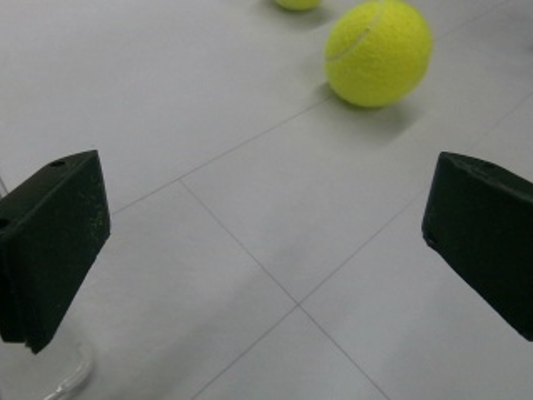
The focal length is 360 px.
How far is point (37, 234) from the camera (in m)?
0.067
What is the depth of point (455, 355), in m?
0.152
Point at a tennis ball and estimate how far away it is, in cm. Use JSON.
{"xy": [378, 44], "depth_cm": 21.0}
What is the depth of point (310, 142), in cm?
22.6
